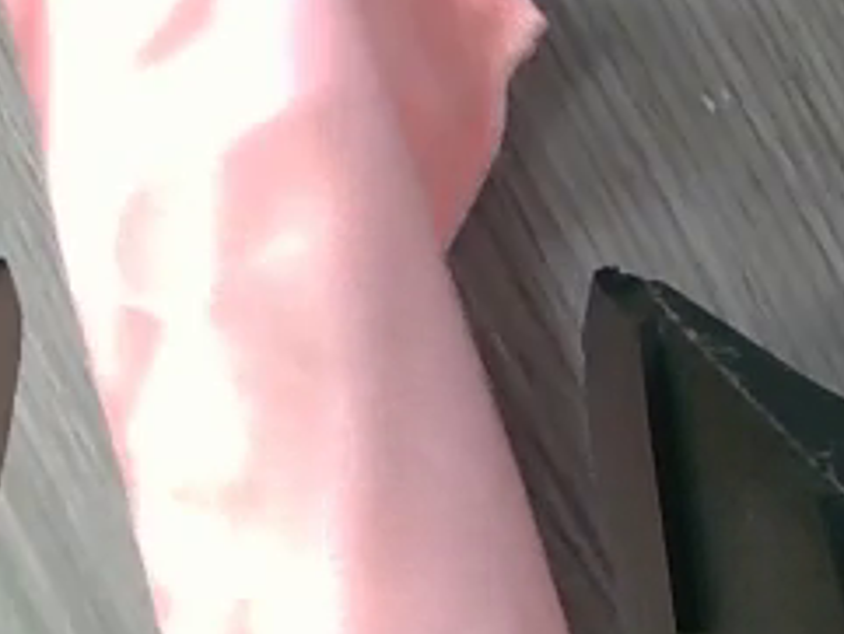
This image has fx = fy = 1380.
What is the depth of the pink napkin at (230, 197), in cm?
19.2
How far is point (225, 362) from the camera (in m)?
0.181
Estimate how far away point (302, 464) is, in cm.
17.9
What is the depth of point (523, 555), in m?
0.187
